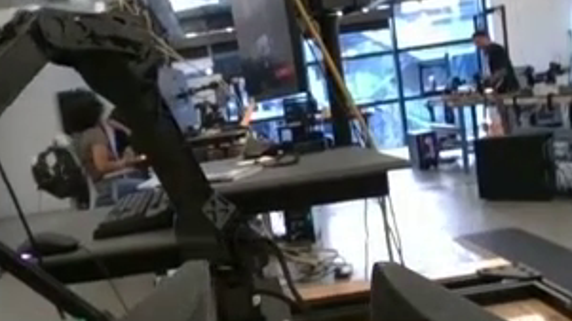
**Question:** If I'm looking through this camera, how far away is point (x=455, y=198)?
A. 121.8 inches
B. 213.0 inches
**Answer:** B.

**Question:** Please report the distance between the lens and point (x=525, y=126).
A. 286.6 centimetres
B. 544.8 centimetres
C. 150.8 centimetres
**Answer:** B.

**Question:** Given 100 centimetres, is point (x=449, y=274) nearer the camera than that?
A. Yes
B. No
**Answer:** A.

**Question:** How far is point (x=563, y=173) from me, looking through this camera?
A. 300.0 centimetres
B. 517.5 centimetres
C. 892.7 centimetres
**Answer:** B.

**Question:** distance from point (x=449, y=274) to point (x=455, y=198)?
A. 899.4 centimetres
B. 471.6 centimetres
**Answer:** B.

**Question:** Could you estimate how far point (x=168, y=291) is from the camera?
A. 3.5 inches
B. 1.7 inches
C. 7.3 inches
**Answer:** A.

